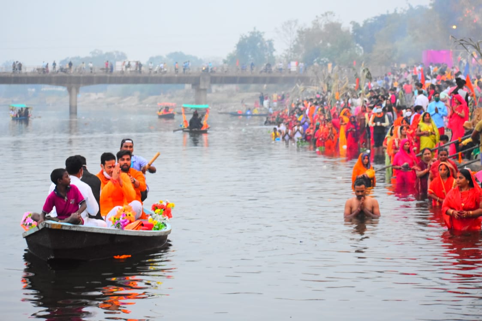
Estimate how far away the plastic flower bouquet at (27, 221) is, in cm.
1216.4
